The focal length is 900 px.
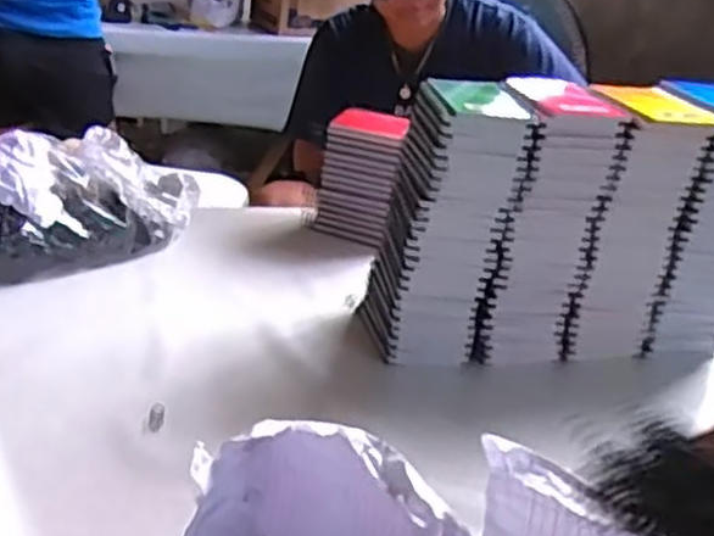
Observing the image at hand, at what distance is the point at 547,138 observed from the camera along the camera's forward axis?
0.94 metres

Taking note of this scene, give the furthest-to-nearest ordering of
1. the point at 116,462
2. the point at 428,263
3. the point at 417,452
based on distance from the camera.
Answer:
the point at 428,263
the point at 417,452
the point at 116,462

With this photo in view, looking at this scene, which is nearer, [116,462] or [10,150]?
[116,462]

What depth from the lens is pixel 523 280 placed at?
1.01m

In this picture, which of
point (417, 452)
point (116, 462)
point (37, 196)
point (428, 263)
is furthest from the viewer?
point (37, 196)

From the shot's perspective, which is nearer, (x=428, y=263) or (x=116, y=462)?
(x=116, y=462)

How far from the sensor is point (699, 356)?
110.5cm

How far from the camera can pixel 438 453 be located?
35.48 inches

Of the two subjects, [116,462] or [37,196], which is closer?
[116,462]

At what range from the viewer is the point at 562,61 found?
159.4 centimetres

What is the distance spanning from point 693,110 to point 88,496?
0.72m

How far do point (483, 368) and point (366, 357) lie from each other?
0.430 ft

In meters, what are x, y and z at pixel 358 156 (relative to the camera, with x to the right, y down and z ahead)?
(0.001, -0.163, 1.310)

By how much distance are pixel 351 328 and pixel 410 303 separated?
97mm

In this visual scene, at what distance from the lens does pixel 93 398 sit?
856 mm

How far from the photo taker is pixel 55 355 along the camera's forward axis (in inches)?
35.92

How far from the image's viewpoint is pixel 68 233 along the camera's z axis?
1.10 metres

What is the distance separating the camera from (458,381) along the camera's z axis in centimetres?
101.5

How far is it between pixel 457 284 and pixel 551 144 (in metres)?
0.17

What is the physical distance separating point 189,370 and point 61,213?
314mm

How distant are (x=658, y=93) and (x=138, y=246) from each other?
26.06 inches

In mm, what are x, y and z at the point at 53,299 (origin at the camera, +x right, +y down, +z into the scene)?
(-350, 37, 1003)

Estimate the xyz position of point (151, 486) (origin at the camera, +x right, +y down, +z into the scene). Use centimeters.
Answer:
(-17.6, 18.6, 76.5)
